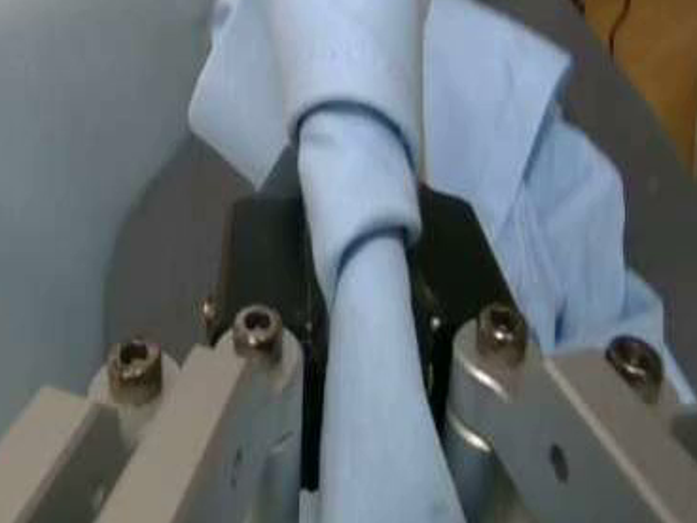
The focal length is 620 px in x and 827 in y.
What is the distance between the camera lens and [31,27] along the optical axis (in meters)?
0.636

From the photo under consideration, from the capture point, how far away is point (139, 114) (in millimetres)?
755

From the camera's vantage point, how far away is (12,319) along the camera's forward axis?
0.665 meters

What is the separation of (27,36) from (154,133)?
18.6 centimetres

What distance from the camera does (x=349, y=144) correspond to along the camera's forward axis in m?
0.121

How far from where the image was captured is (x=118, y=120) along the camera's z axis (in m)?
0.743

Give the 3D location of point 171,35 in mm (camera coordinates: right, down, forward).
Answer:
(-213, -203, 701)

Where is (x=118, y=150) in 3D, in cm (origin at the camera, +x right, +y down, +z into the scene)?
(-30.2, -10.8, 76.8)

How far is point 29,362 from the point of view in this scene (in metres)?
0.662

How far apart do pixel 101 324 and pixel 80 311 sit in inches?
1.21

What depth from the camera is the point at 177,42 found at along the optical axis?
712mm

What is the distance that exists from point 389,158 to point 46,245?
0.730m

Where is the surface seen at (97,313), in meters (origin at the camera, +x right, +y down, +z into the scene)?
(-0.332, 0.052, 0.781)

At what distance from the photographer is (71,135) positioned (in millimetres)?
724

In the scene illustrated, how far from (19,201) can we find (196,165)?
22.3 centimetres

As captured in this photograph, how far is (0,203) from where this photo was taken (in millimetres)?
694
